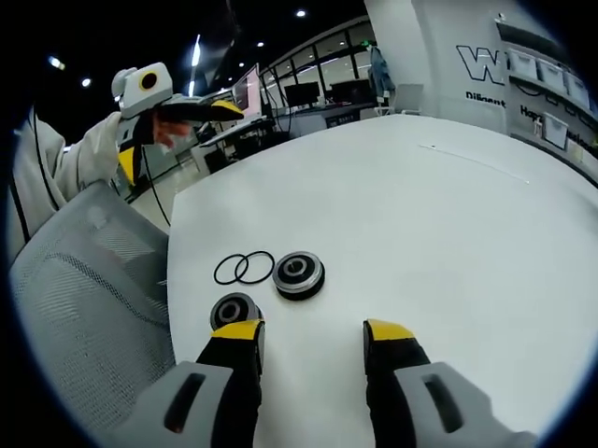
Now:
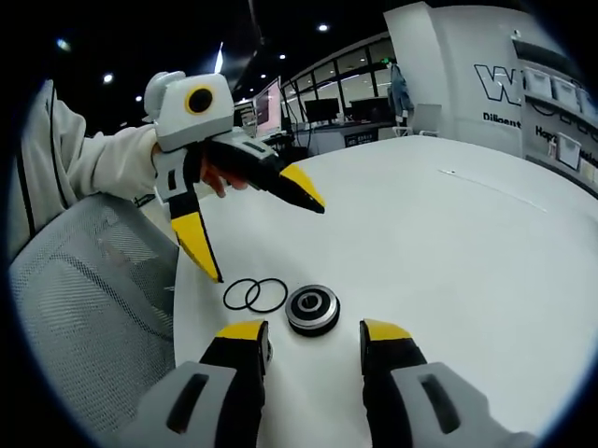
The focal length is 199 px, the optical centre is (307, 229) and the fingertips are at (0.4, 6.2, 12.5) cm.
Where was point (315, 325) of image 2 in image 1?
[301, 288]
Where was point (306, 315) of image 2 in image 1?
[293, 279]
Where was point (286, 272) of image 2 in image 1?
[272, 245]
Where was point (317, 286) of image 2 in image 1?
[301, 252]
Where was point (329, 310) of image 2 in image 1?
[314, 273]
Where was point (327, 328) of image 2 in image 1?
[313, 290]
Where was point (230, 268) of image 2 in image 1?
[218, 246]
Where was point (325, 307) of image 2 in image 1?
[310, 270]
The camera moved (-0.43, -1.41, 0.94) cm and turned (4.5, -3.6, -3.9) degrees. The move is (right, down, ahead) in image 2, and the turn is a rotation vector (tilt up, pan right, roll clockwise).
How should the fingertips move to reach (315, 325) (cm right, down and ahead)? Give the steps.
Match in image 1: (301, 288)
Lens distortion: too large to triangulate
Estimated depth: about 13.1 cm
Right of the camera: about 0.5 cm
Down from the camera: about 7.0 cm
Offset = (right, down, depth) - fingertips = (0.5, 7.0, 13.1) - (0.4, 6.2, 12.5) = (0.1, 0.8, 0.6) cm
Would the fingertips close on that exact spot? maybe
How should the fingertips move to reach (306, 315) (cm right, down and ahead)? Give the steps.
Match in image 1: (293, 279)
Lens distortion: too large to triangulate
Estimated depth: about 13.6 cm
Right of the camera: about -0.1 cm
Down from the camera: about 6.4 cm
Offset = (right, down, depth) - fingertips = (-0.1, 6.4, 13.6) - (0.4, 6.2, 12.5) = (-0.5, 0.2, 1.1) cm
Would the fingertips close on that exact spot? maybe
